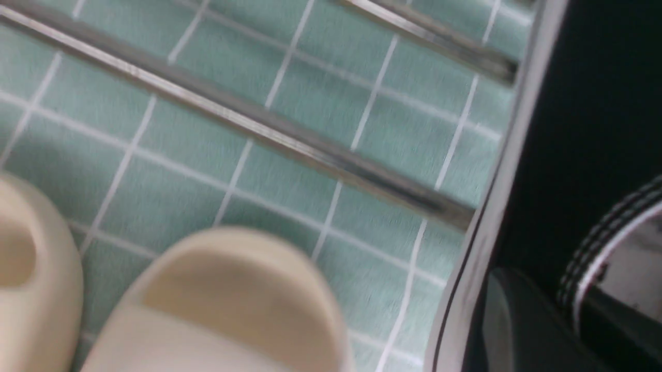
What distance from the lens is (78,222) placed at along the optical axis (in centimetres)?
19.6

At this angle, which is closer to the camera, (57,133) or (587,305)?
(587,305)

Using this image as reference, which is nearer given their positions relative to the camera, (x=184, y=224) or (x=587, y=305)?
(x=587, y=305)

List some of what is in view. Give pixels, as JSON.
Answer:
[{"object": "rack bars", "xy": [248, 127]}]

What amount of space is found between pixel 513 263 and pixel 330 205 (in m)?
0.111

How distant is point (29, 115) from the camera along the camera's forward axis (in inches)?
7.89

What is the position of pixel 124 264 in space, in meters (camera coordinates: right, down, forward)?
(-0.086, 0.031, 0.196)

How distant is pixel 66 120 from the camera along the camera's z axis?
20.2 cm

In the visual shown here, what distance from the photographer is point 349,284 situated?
0.679ft

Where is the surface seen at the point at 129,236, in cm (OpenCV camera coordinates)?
(-8.5, 2.0, 19.7)

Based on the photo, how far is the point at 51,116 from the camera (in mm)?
201

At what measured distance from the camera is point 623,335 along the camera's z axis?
0.086 metres

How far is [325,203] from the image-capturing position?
0.212m

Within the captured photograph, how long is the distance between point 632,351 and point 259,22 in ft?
0.679

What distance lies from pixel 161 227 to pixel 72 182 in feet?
0.135

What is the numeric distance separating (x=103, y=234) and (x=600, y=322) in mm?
180

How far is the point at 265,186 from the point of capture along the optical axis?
21.1cm
